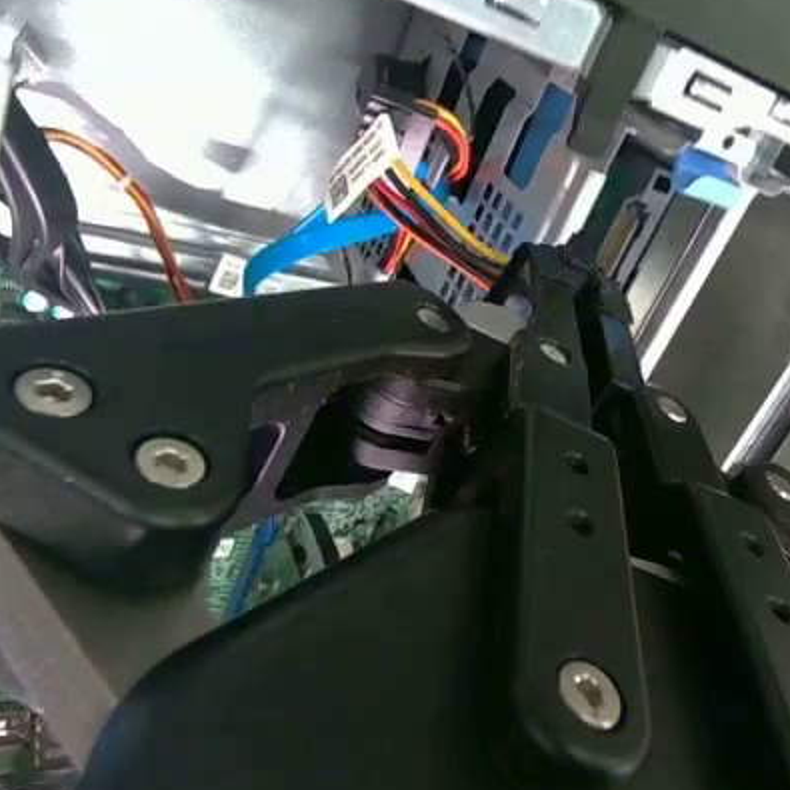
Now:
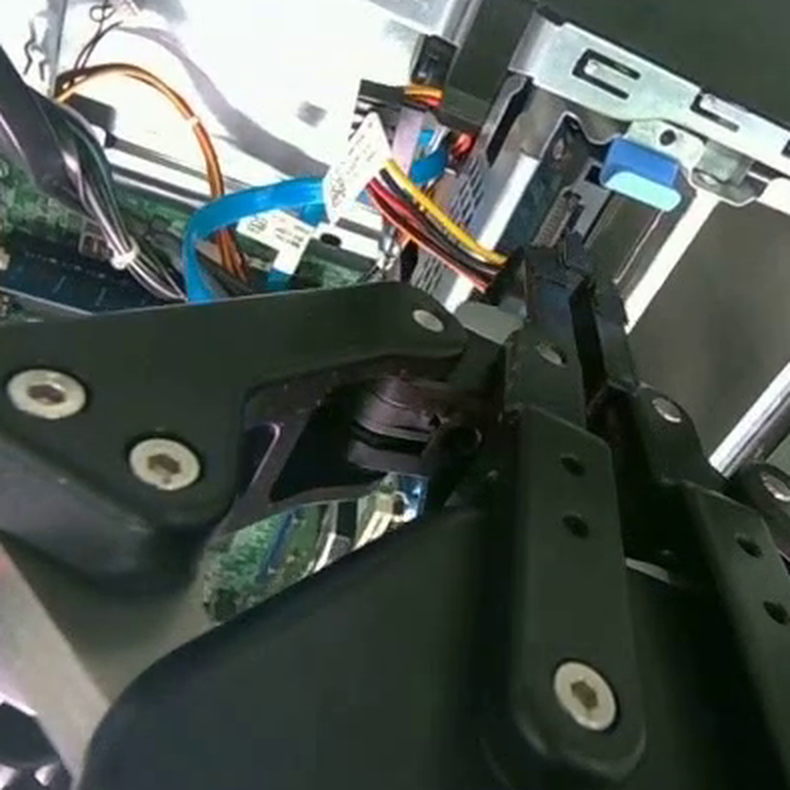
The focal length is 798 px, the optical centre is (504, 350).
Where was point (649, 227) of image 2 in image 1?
[696, 226]
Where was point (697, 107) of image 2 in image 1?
[771, 112]
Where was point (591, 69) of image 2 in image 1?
[696, 88]
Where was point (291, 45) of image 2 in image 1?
[214, 89]
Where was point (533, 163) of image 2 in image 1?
[601, 178]
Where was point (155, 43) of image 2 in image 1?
[62, 101]
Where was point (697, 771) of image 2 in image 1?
on the gripper
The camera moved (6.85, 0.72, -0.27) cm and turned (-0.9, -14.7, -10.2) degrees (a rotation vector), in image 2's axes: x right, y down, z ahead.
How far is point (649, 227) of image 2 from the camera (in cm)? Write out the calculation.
Match in image 1: (696, 226)
Lens distortion: small
Without the rotation = (696, 226) rotated by (0.9, 14.7, 10.2) degrees = (955, 259)
Shift in x = 955 − 649 = 306 px
Pixels from centre = 955 − 504 = 451 px
Depth = (focal length × move right − pixels from centre × move ahead) ÷ shift = (798 × 6.85 − 451 × (-0.27)) ÷ 306 = (5466.3 − (-121.77)) ÷ 306 = 5588.07 ÷ 306 = 18.3 cm
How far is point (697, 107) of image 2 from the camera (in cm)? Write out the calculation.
Match in image 1: (771, 112)
Lens distortion: small
Without the rotation = (771, 112) rotated by (0.9, 14.7, 10.2) degrees = (1075, 142)
Shift in x = 1075 − 697 = 378 px
Pixels from centre = 1075 − 504 = 571 px
Depth = (focal length × move right − pixels from centre × move ahead) ÷ shift = (798 × 6.85 − 571 × (-0.27)) ÷ 378 = (5466.3 − (-154.17)) ÷ 378 = 5620.47 ÷ 378 = 14.9 cm
